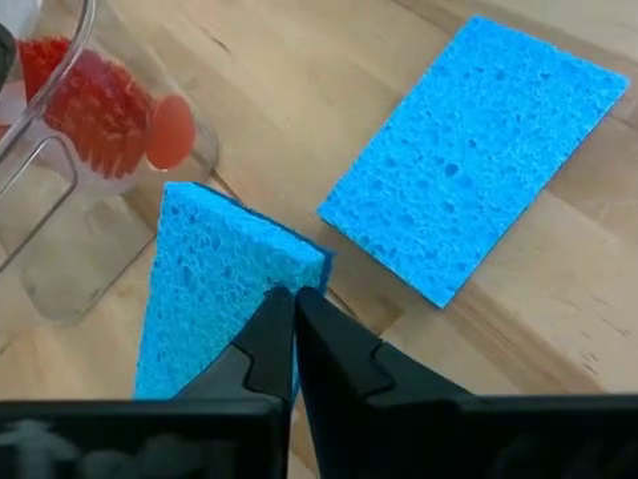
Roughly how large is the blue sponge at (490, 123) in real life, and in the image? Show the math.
Physical size ≈ 10.2 cm
Opposite edges: (379, 261), (553, 46)
Apparent size = sqrt((553 - 379)^2 + (261 - 46)^2) = 277 px
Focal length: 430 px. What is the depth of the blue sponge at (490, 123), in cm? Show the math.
Depth = focal length * physical size / apparent size = 430 * 10.2 / 277 = 15.8 cm
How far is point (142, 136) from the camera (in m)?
0.171
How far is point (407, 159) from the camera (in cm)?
17.0
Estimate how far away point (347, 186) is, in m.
0.176
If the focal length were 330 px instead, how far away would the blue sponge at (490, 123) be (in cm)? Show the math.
Depth = focal length * physical size / apparent size = 330 * 10.2 / 277 = 12.2 cm
